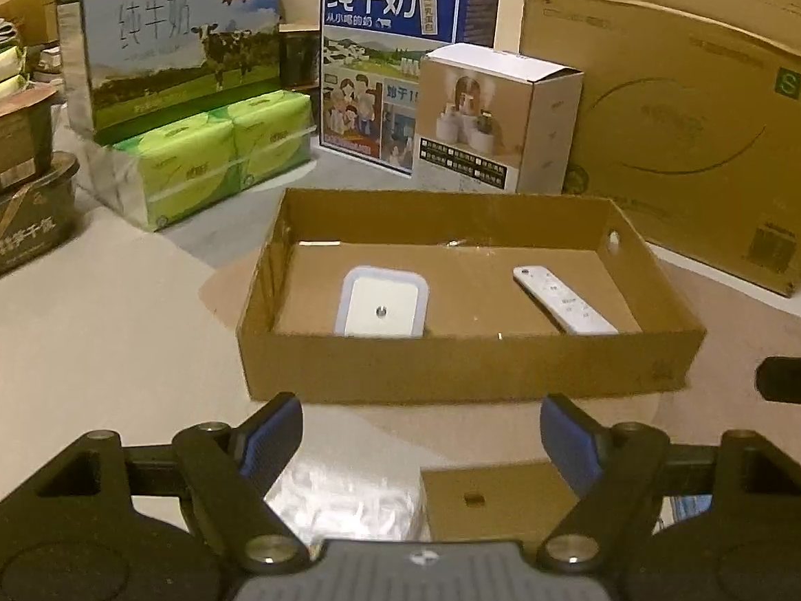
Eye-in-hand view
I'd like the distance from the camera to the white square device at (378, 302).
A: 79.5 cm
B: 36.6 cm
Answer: B
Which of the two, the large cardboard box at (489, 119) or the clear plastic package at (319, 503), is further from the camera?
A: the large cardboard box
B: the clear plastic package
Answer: A
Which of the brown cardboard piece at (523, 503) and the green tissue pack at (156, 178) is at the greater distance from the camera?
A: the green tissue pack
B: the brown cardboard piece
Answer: A
